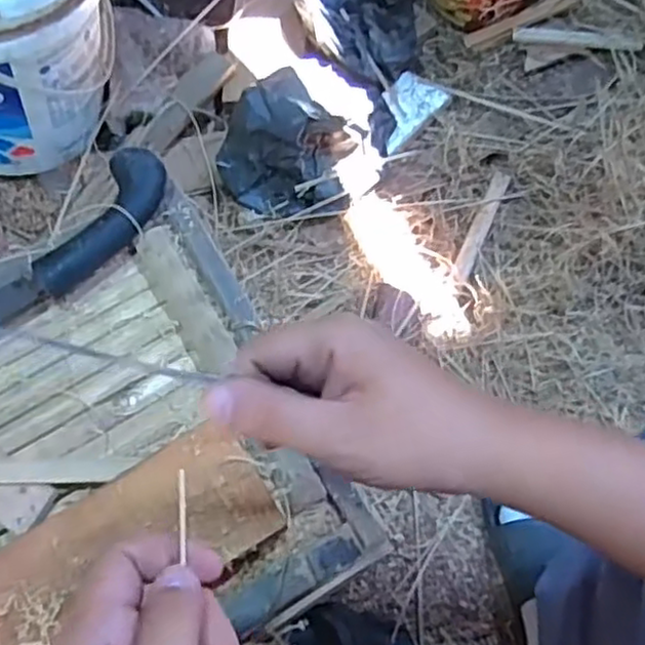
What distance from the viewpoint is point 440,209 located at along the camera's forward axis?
3.358 ft

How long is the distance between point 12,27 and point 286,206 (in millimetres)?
402

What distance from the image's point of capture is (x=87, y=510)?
48.2 centimetres

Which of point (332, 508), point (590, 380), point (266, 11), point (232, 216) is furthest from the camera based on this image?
point (266, 11)

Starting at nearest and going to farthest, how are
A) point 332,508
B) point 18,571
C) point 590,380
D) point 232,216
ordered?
point 18,571 → point 332,508 → point 590,380 → point 232,216

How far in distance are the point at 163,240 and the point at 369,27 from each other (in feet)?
2.110

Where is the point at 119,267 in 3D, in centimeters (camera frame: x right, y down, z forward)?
(-16.5, -4.6, 57.9)

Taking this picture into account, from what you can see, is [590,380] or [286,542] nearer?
[286,542]

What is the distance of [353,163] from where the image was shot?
0.992 meters

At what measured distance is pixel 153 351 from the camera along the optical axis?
1.816ft

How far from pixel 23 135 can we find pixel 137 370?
0.566 m

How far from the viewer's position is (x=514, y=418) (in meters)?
0.321

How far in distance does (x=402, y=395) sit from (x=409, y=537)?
0.564 m

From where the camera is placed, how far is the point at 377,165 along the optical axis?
3.294 feet

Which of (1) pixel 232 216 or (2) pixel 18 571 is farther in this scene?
(1) pixel 232 216

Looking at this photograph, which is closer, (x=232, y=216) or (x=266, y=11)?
(x=232, y=216)

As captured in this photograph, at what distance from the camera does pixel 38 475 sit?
0.507m

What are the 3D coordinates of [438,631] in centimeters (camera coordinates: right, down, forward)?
(12.7, 33.3, 80.5)

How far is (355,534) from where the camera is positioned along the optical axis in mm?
506

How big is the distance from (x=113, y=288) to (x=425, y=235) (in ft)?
1.798

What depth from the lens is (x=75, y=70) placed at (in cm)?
90.9

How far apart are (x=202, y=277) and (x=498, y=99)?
2.254 feet

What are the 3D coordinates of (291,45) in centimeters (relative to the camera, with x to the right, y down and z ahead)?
(-4.9, -44.2, 109.2)
